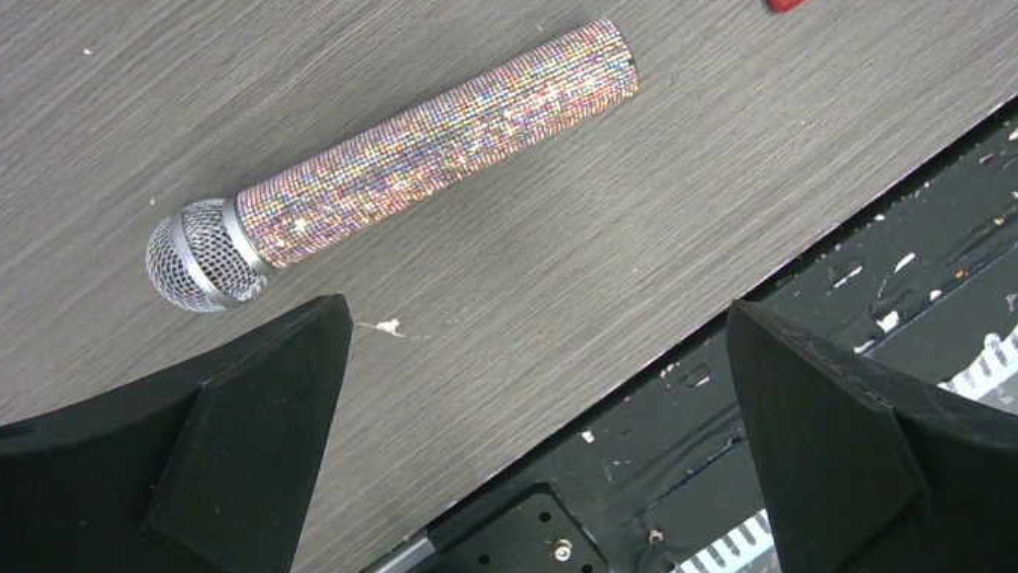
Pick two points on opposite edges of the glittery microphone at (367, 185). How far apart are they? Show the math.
Actual size ≈ 22.7 cm
Opposite edges: (152, 282), (634, 65)
Size in pixels = √((634 - 152)² + (282 - 65)²) = 529 px
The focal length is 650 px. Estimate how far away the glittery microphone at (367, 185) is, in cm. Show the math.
Distance = focal length × actual size / size in pixels = 650 × 22.7 / 529 = 27.9 cm
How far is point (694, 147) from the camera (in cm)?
33.4
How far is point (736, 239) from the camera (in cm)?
34.4
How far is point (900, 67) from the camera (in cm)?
33.8
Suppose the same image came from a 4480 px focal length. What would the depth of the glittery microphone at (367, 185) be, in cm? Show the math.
Distance = focal length × actual size / size in pixels = 4480 × 22.7 / 529 = 192.2 cm
